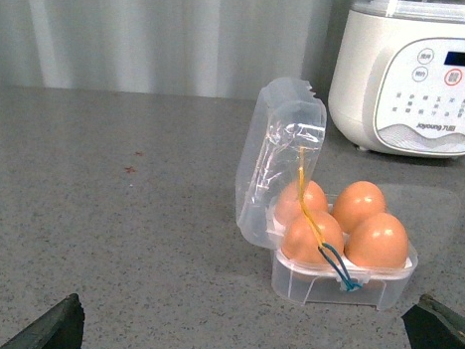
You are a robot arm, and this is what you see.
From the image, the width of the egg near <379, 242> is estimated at 4 centimeters.
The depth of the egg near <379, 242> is 25 centimeters.
